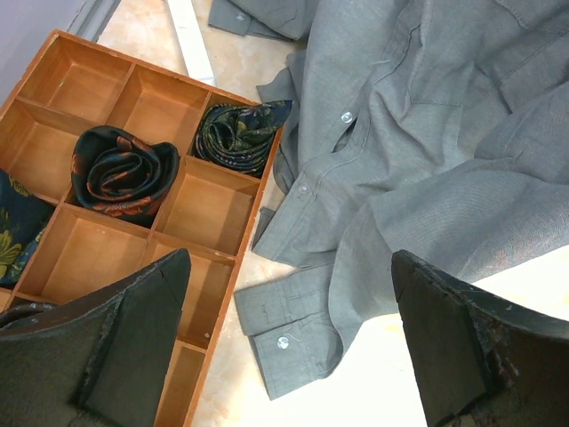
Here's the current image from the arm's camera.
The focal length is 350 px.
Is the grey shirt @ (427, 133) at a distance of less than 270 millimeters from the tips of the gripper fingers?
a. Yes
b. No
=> a.
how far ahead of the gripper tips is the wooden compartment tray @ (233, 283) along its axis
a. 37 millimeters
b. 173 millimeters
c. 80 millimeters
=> c.
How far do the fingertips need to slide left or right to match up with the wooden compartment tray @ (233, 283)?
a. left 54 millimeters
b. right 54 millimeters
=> a.
